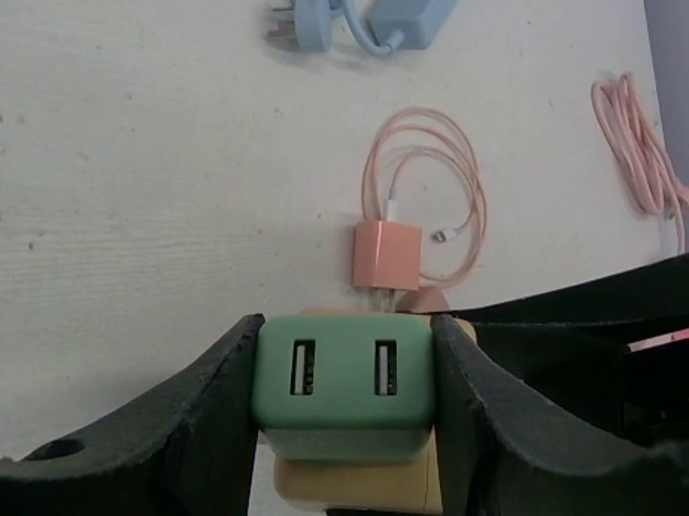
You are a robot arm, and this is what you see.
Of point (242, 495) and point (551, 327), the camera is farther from point (551, 327).
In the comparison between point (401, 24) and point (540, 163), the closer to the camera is point (401, 24).
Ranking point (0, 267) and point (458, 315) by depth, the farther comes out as point (0, 267).
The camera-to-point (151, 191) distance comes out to 12.1 inches.
